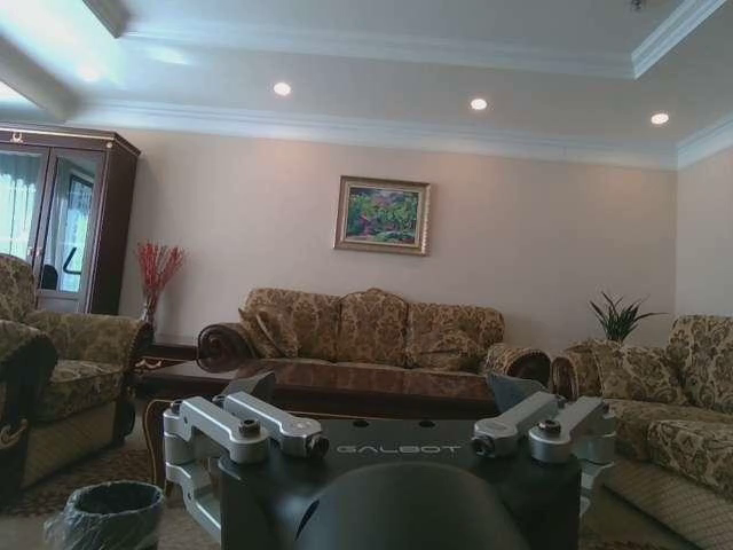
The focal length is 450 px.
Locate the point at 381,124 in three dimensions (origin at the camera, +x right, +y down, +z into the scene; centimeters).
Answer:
(17.9, -129.7, 374.3)

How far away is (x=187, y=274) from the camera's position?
3649mm

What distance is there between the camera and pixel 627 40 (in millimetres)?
2667

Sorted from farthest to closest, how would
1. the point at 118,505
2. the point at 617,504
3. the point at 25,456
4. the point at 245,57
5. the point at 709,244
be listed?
1. the point at 709,244
2. the point at 245,57
3. the point at 617,504
4. the point at 25,456
5. the point at 118,505

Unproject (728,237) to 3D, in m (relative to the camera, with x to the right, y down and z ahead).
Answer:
(2.656, -0.299, 3.188)

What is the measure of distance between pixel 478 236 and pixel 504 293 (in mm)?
516

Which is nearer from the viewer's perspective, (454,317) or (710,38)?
(710,38)

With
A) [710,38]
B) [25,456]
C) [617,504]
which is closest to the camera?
[25,456]

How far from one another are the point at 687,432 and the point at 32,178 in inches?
167.27

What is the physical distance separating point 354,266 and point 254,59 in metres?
1.672

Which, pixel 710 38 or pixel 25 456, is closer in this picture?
pixel 25 456

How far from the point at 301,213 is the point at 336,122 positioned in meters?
0.827

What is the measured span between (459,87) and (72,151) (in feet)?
9.479

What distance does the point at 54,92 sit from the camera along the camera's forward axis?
140.43 inches

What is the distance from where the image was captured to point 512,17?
255.1cm

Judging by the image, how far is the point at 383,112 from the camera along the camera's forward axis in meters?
3.616

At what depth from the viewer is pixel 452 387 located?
73.29 inches

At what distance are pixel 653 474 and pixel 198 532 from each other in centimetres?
173.1

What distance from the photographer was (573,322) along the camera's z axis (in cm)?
362.1

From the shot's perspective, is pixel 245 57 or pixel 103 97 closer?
pixel 245 57

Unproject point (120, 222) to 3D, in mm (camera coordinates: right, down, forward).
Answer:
(-1904, -447, 3532)

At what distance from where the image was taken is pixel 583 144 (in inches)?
148.15

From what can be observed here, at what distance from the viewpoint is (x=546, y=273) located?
366.5 cm
